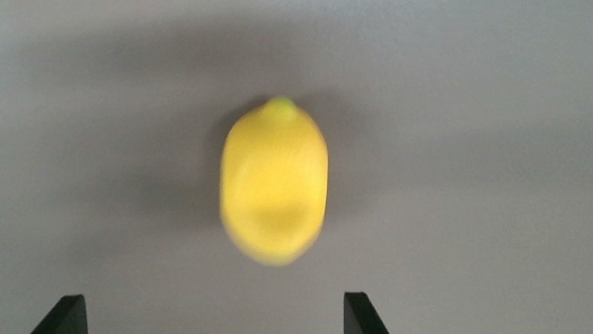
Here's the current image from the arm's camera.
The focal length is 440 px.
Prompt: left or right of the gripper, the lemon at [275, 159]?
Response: right

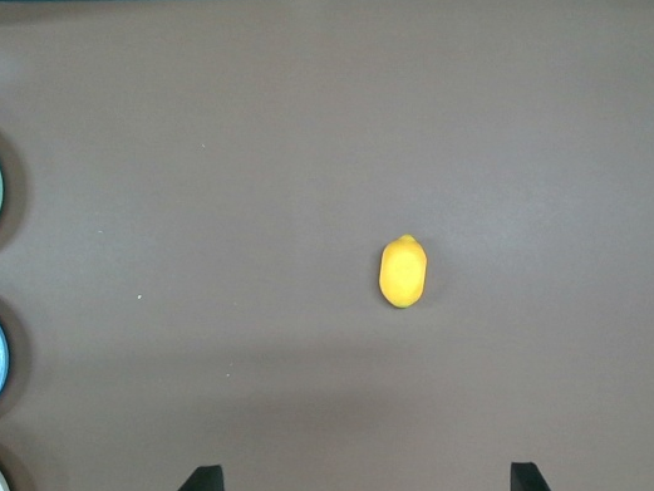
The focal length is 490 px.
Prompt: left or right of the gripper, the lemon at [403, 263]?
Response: right

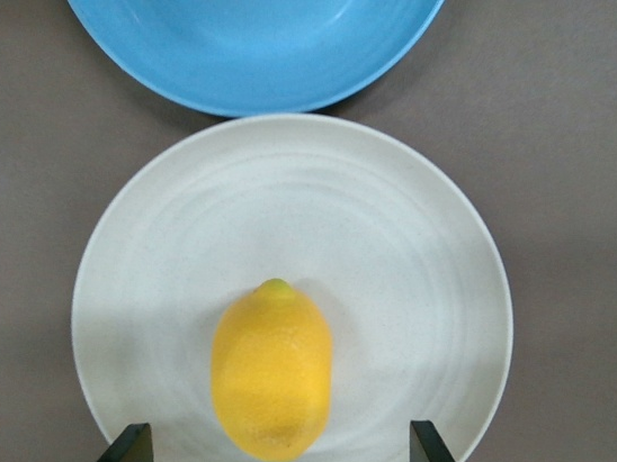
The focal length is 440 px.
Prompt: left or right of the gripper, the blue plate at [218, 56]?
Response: left

